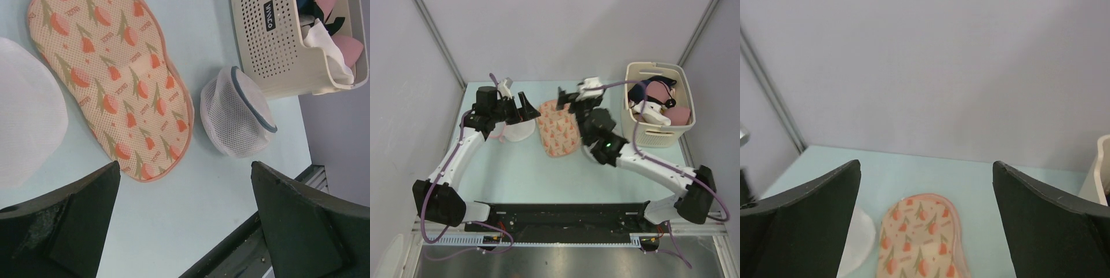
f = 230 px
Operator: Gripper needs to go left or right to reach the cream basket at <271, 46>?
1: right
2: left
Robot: 1: right
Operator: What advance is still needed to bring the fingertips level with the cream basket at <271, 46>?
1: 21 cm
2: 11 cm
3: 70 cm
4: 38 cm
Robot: 4: 38 cm
